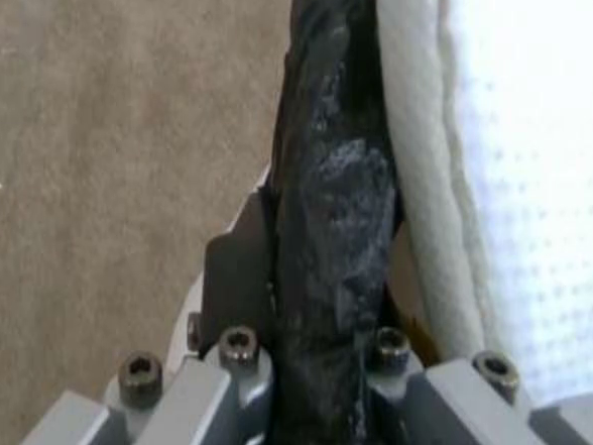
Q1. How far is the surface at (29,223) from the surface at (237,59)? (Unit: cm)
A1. 35.0

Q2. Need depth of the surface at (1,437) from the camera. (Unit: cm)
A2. 43.1

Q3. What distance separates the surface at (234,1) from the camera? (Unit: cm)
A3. 77.4

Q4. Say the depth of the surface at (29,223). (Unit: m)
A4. 0.516

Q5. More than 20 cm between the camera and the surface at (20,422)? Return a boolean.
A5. true

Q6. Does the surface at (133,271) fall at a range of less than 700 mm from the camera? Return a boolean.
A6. true

